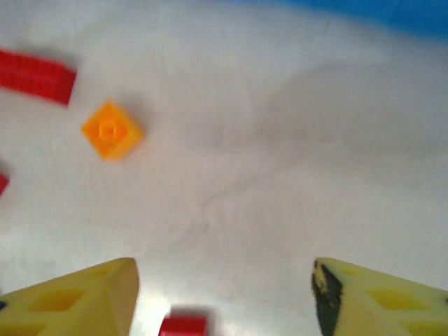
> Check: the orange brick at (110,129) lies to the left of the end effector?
yes
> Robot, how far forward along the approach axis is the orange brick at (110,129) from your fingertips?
around 4.9 in
